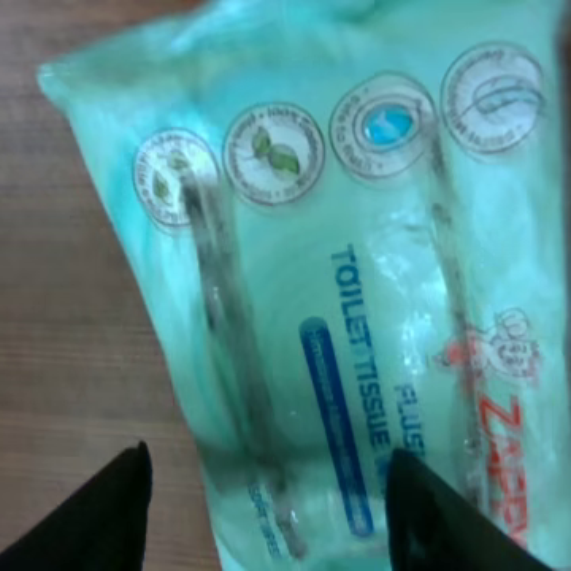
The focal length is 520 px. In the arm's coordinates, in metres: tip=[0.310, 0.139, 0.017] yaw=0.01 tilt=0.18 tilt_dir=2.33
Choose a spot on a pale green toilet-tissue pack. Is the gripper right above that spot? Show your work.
Pale green toilet-tissue pack: pixel (352, 272)
Spot straight below the gripper: (266, 472)
Gap right in the image ≈ 0.013 m
Gap up in the image ≈ 0.038 m
Image right, in the arm's axes = (cos(yaw), sin(yaw)) = (cos(0.01), sin(0.01)) = (1.000, 0.010)
Image up, in the arm's axes = (-sin(yaw), cos(yaw)) = (-0.010, 1.000)
Move = gap right · image right + gap up · image up = 0.013 · (1.000, 0.010) + 0.038 · (-0.010, 1.000) = (0.013, 0.038) m
Target = tip + move = (0.310, 0.139) + (0.013, 0.038) = (0.323, 0.177) m
Distance to move = √(0.013² + 0.038²) = 0.040 m
Lined up (within 0.02 m)? 0.040 ≥ 0.02, so no
